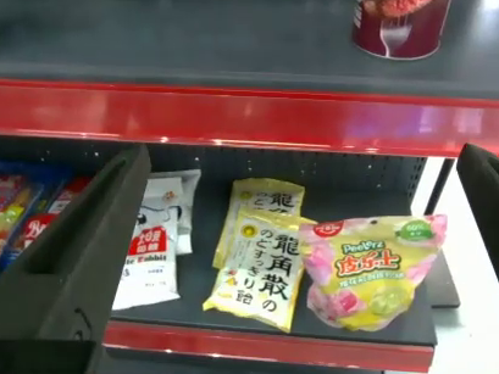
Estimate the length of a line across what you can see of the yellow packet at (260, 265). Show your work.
Real size ≈ 11.7 cm
Endpoints: (229, 257), (300, 276)
Size in the image = √((300 - 229)² + (276 - 257)²) = 73 px
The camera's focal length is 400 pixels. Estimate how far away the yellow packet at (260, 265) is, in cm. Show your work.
Distance = focal length × real size / size in the image = 400 × 11.7 / 73 = 64.1 cm
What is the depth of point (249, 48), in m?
0.307
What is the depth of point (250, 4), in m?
0.372
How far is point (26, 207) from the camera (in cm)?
70.4
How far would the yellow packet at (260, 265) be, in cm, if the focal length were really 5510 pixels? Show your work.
Distance = focal length × real size / size in the image = 5510 × 11.7 / 73 = 883.1 cm
